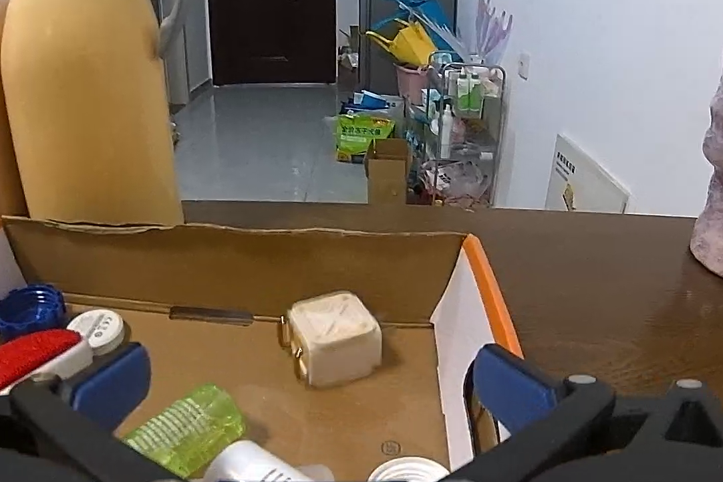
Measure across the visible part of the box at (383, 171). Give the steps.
Actual size ≈ 17.5 cm
Edges: (365, 171), (408, 171)
Apparent size = 408 − 365 = 43 px
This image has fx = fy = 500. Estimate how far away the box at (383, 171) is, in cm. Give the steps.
Depth = focal length × actual size / apparent size = 500 × 17.5 / 43 = 203.5 cm
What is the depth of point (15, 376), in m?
0.20
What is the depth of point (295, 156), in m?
2.89
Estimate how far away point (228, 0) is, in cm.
414.9
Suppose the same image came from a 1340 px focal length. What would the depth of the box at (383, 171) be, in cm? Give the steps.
Depth = focal length × actual size / apparent size = 1340 × 17.5 / 43 = 545.3 cm
